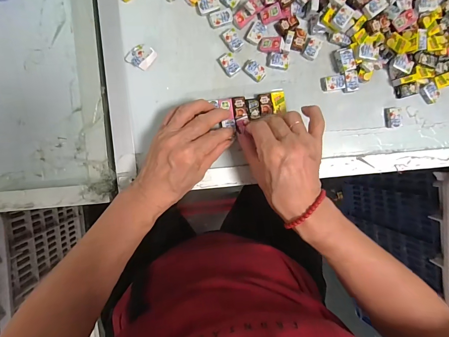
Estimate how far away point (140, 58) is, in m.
0.337
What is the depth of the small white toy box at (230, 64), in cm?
35.1
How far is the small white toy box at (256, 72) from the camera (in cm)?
35.4
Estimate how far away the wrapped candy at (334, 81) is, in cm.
36.1
